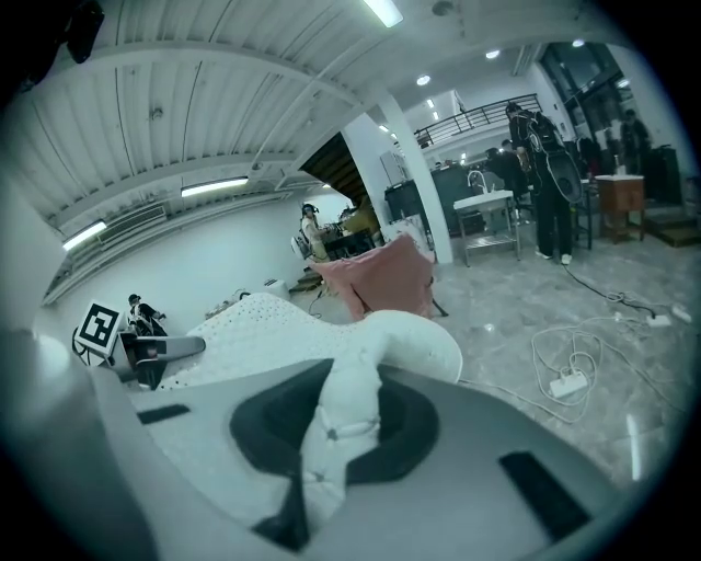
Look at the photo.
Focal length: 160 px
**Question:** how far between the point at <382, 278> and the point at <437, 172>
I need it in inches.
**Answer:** I'd say 89 in.

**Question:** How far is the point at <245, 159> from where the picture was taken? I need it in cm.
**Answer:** The depth is 208 cm.

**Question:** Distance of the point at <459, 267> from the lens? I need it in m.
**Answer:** 1.90 m or so.

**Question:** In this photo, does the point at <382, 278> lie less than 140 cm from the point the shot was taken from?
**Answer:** yes

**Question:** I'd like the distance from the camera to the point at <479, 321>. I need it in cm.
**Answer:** Maybe 102 cm.

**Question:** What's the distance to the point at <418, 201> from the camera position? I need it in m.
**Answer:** About 2.22 m from the camera.

